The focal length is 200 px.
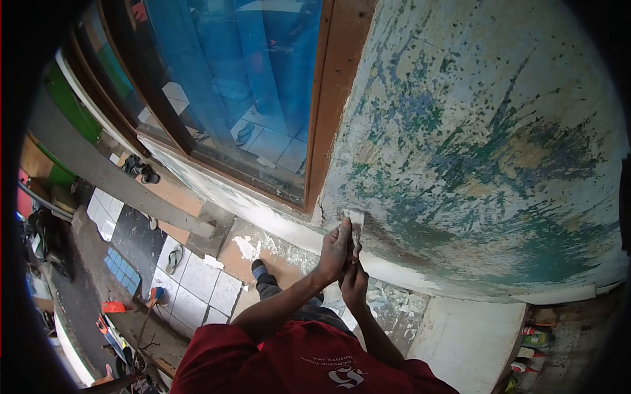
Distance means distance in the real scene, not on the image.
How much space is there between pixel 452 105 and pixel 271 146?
1721mm

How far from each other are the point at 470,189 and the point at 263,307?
39.2 centimetres

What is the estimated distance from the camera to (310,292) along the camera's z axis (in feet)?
1.195

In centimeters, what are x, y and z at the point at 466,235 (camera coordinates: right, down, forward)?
(23.4, 5.3, 27.7)

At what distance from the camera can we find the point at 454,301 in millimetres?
1041

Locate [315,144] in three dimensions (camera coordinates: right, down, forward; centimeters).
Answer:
(-1.6, -8.1, 27.0)

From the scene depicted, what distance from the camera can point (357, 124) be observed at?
0.595 ft

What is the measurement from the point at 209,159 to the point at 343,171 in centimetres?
54.1

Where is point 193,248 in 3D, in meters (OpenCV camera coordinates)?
(-1.059, 0.353, 1.323)

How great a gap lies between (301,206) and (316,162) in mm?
285

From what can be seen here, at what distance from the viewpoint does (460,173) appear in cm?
17.3

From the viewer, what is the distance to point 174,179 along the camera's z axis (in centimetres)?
141.9

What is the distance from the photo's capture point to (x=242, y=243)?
138.7 centimetres

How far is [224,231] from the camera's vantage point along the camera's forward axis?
1350 millimetres

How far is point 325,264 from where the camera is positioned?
0.369 metres

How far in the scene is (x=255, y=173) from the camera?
1.933 feet

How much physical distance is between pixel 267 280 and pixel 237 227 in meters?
0.480

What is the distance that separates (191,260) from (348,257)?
1.487 metres
